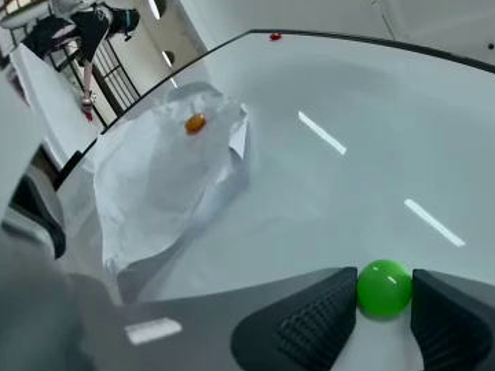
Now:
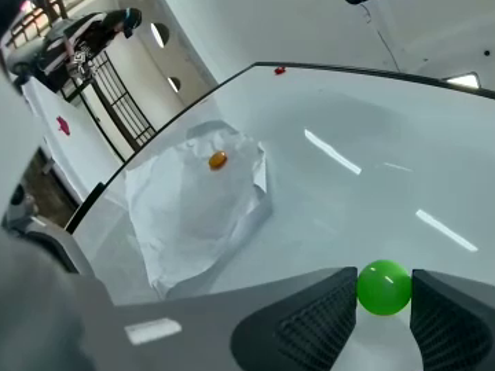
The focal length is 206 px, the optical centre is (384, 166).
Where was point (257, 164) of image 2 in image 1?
[237, 126]
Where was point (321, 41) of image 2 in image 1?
[322, 20]
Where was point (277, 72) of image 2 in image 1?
[272, 38]
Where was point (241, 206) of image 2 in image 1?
[212, 174]
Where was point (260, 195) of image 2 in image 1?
[235, 162]
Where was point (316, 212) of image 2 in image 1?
[303, 185]
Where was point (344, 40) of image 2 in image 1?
[346, 20]
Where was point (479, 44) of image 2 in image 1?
[484, 37]
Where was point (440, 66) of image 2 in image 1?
hidden
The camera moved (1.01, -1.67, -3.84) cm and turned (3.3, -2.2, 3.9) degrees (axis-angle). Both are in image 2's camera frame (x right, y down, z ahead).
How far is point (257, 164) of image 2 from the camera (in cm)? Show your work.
Same point in image 1: (237, 126)
Lens distortion: too large to triangulate
Depth ≈ 22.3 cm
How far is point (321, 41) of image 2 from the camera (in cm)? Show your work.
Same point in image 1: (322, 20)
Lens distortion: too large to triangulate
Depth ≈ 202.1 cm
